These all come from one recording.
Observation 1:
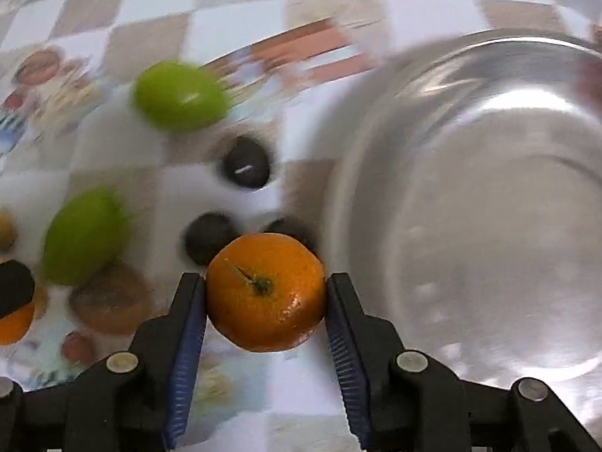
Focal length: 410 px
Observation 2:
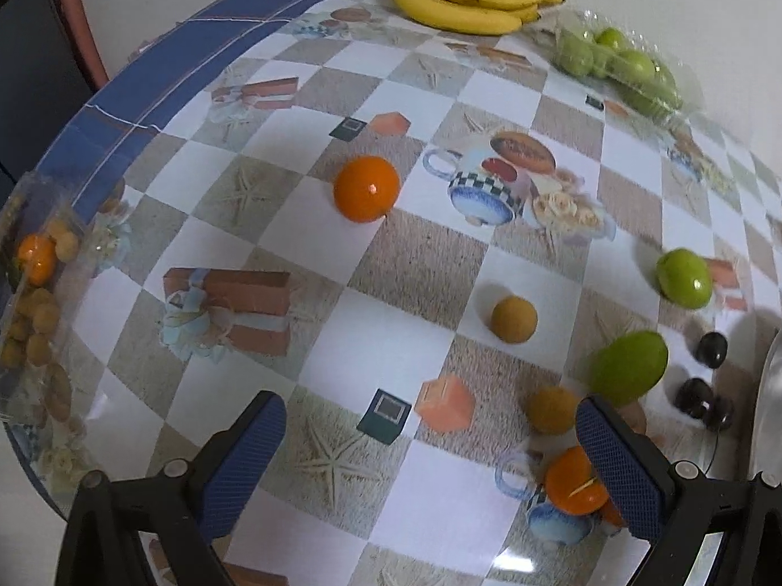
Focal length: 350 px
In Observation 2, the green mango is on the right.
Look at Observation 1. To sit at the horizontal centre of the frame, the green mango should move right.
